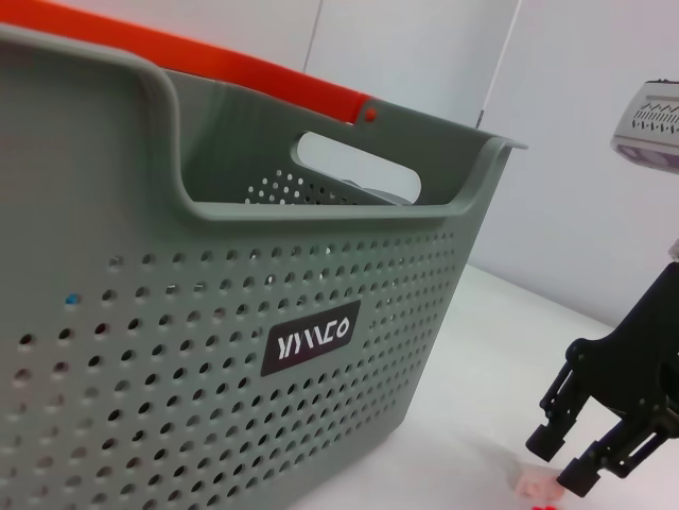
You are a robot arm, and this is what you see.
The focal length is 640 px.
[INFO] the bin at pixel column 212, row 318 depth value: 210 mm
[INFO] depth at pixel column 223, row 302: 211 mm
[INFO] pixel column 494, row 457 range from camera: 425 mm
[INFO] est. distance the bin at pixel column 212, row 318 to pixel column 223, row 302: 6 mm
